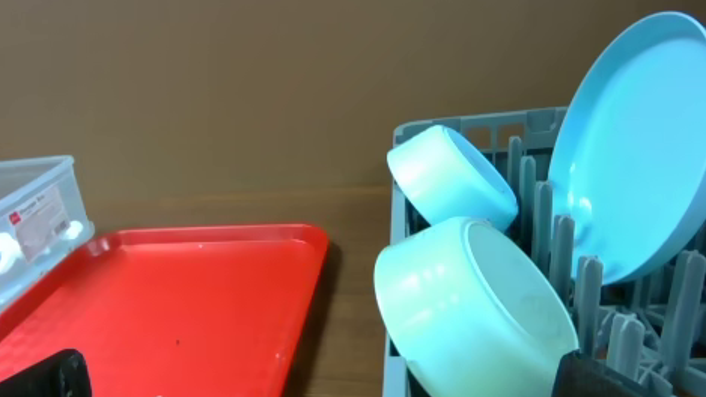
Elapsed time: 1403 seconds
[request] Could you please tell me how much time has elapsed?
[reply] The elapsed time is 1403 seconds.
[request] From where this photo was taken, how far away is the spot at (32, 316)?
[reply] Approx. 454 millimeters.
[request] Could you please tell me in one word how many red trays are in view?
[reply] One
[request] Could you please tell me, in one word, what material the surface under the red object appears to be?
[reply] Wood
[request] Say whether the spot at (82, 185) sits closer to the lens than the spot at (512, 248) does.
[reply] No.
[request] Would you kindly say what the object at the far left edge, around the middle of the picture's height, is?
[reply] A clear plastic container
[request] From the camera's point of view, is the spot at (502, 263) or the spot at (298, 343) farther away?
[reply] The spot at (298, 343).
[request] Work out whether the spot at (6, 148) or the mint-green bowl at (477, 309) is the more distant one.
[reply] The spot at (6, 148).
